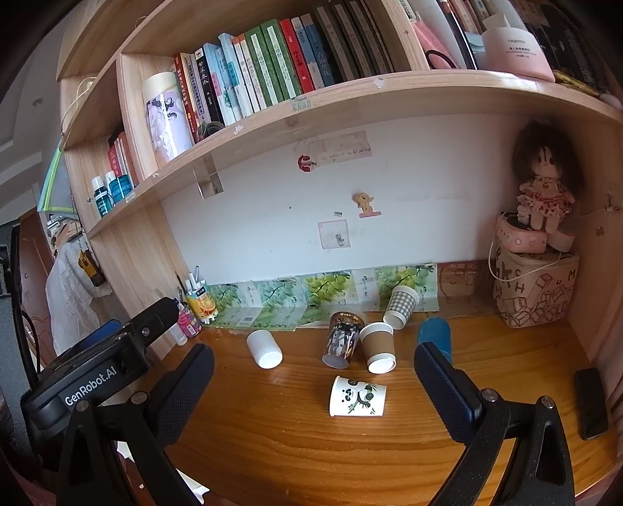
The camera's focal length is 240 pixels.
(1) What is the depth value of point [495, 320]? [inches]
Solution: Around 16.6 inches
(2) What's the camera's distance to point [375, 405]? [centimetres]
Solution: Around 31.9 centimetres
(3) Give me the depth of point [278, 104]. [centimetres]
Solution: Around 18.2 centimetres
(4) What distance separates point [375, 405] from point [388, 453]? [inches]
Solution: Around 3.3 inches
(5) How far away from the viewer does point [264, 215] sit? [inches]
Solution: Around 23.0 inches
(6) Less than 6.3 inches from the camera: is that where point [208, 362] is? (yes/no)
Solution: Yes
